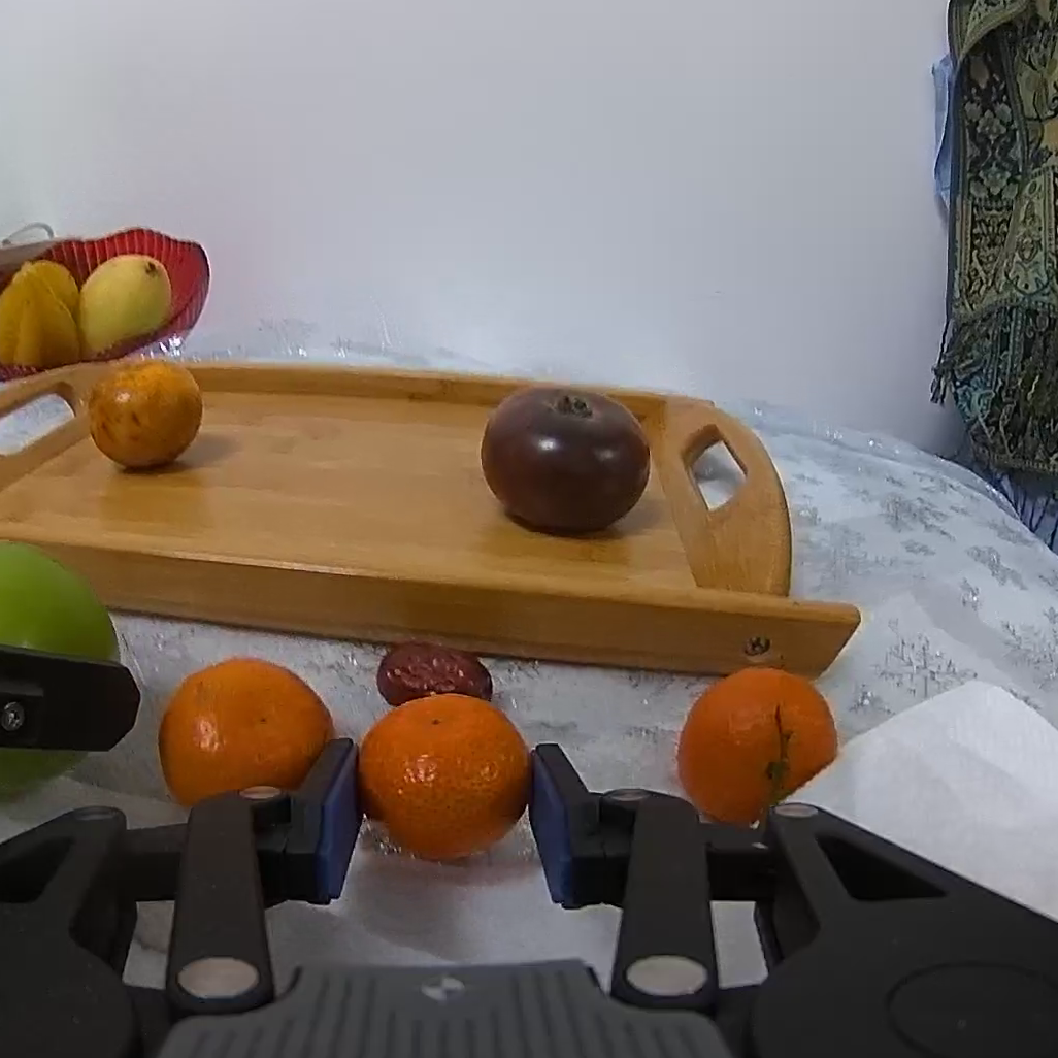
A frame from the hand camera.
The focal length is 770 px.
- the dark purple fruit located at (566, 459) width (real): 0.06 m
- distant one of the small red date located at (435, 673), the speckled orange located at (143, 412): The speckled orange
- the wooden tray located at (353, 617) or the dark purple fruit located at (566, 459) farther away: The dark purple fruit
